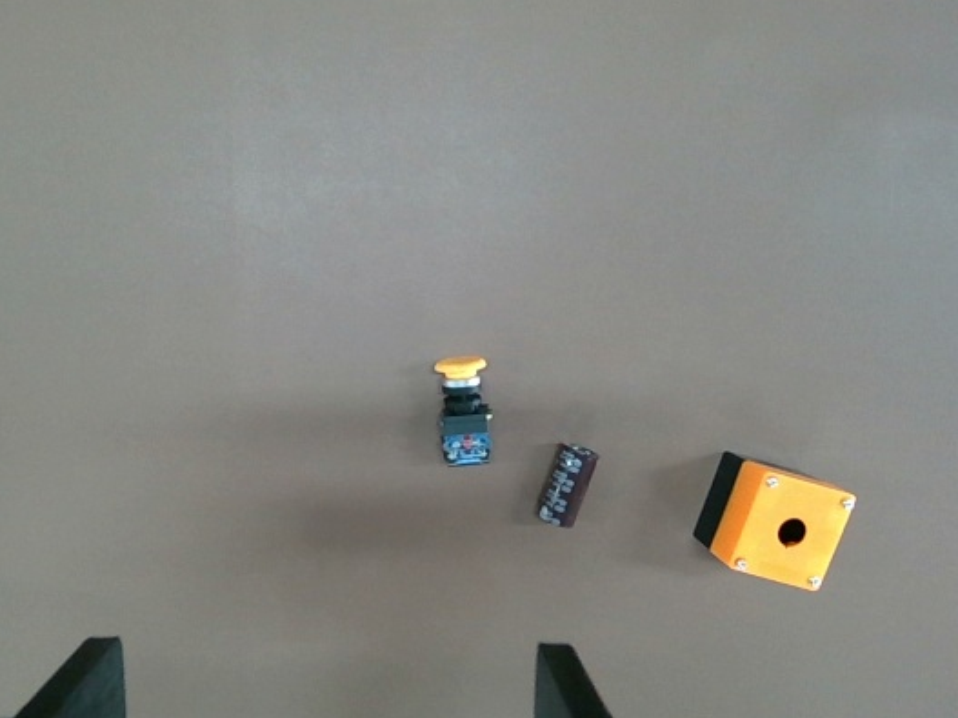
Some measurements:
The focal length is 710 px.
how far left or right do the fingers have to go to be in line with the orange-yellow-capped button at pixel (x=464, y=411)
right: 75 mm

Is moving up or moving down in the wrist cam view what aims the gripper at the orange-yellow-capped button at pixel (x=464, y=411)?
up

Along the line the hand is pointing, how far ahead of the fingertips does the orange-yellow-capped button at pixel (x=464, y=411) lie?
about 367 mm

